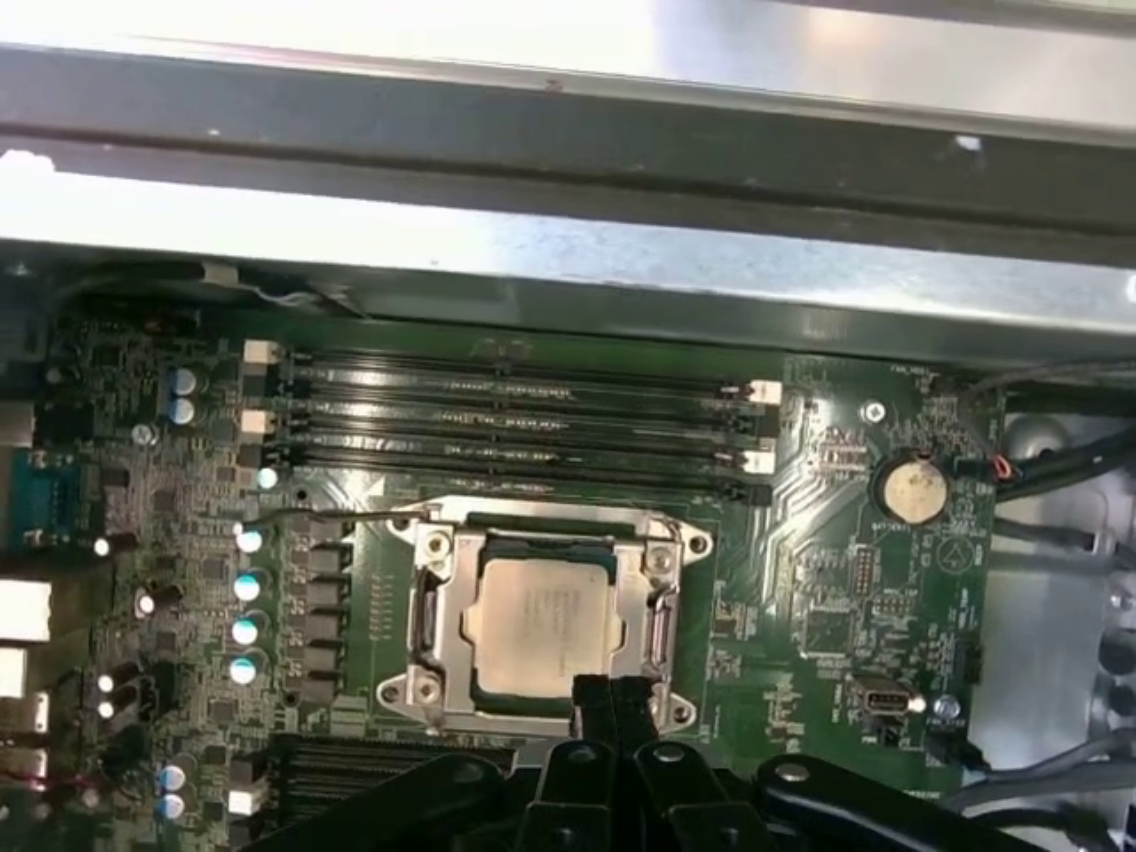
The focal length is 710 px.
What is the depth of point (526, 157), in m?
0.069
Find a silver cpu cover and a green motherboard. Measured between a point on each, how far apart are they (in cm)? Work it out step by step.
Silver cpu cover: pixel (519, 611), depth ≈ 21.6 cm
Green motherboard: pixel (199, 442), depth ≈ 21.8 cm
Offset in the image plane ≈ 11.2 cm
Depth offset = 21.8 - 21.6 = 0.2 cm
Total distance = √(offset in the image plane² + depth offset²) = √(11.2² + 0.2²) = 11.2 cm
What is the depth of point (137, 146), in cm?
6.9
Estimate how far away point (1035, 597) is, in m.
0.243
